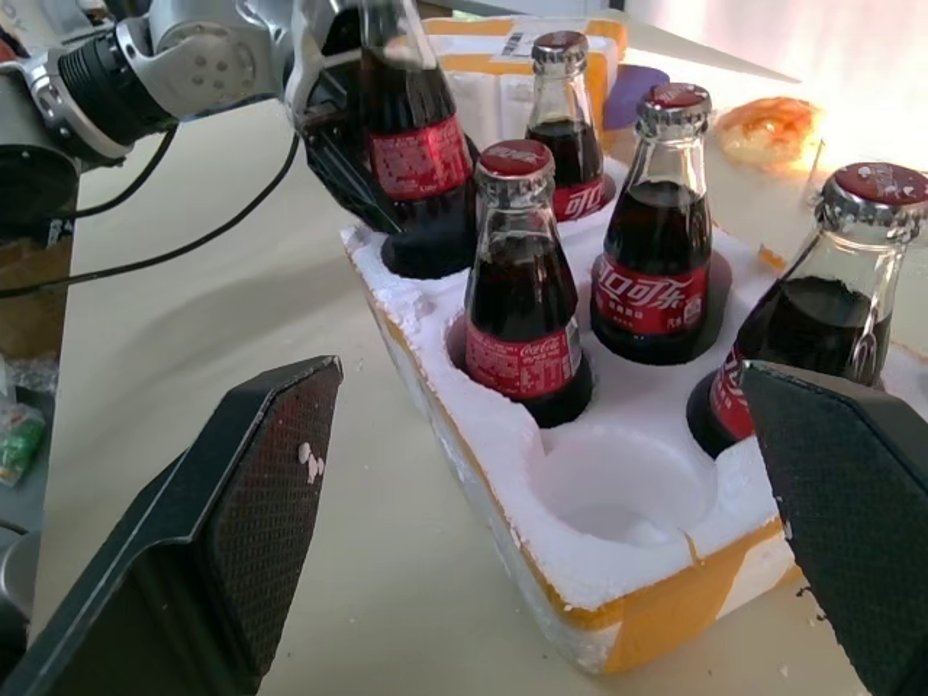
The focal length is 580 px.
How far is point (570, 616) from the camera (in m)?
0.175
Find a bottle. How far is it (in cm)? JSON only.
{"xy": [527, 355], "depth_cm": 24.0}
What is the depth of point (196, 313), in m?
0.465
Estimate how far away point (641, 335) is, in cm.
27.1
